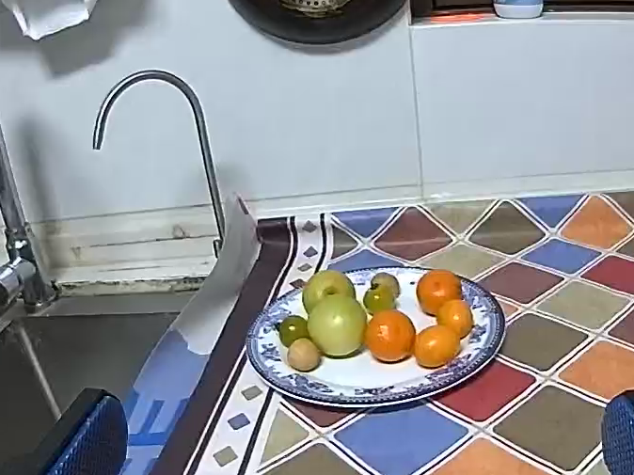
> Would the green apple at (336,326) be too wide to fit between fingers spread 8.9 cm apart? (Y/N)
N
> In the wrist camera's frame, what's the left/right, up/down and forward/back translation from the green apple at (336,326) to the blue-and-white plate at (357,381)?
right: 1.7 cm, down: 4.0 cm, back: 1.8 cm
